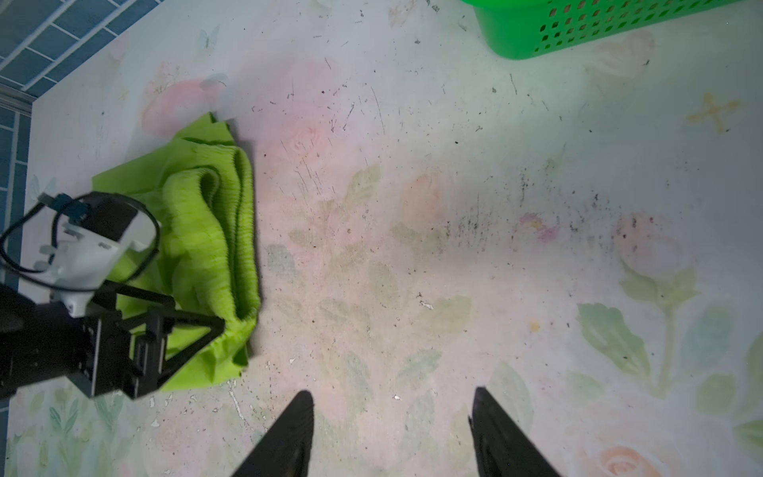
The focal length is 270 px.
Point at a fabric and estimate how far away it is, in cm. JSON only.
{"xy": [192, 181], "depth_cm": 28.3}
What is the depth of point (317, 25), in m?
0.301
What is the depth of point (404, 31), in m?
0.260
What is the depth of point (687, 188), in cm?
17.4
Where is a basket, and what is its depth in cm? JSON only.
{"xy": [528, 28], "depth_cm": 18.2}
